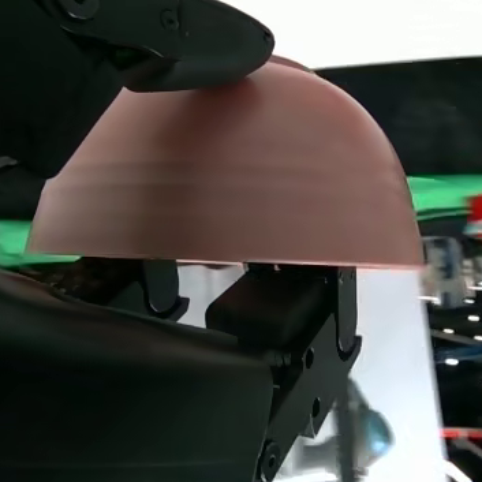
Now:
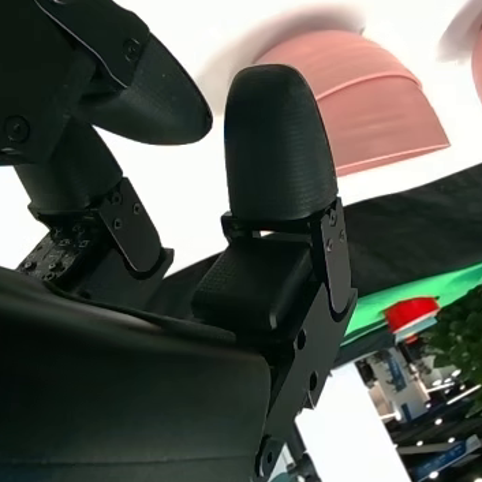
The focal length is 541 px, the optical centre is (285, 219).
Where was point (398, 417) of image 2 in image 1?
[436, 301]
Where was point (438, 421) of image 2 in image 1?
[473, 318]
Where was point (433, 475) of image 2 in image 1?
[451, 362]
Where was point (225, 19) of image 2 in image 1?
out of view
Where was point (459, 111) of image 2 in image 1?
out of view
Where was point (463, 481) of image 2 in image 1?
[477, 376]
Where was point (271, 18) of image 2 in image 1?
out of view
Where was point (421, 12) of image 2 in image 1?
out of view
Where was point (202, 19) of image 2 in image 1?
out of view
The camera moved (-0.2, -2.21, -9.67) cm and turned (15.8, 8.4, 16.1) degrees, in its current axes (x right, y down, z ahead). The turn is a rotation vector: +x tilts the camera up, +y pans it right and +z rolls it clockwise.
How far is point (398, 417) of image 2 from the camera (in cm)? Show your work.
Same point in image 1: (436, 301)
Lens distortion: small
Corrected for the turn = (436, 301) rotated by (-15.8, -8.4, -16.1) degrees = (400, 419)
Shift in x = 400 - 398 = 2 px, too small to triangulate
Depth ≈ 502.4 cm
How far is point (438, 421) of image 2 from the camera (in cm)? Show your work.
Same point in image 1: (473, 318)
Lens distortion: small
Corrected for the turn = (473, 318) rotated by (-15.8, -8.4, -16.1) degrees = (441, 425)
Shift in y = 425 - 421 = 4 px, too small to triangulate
Depth ≈ 491.2 cm
